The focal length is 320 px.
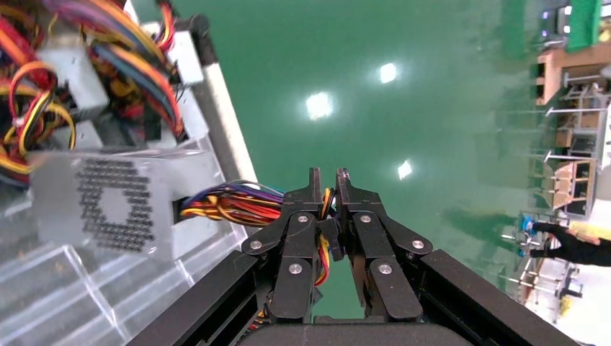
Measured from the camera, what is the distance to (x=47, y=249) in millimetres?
441

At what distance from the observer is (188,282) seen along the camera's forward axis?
1.945 ft
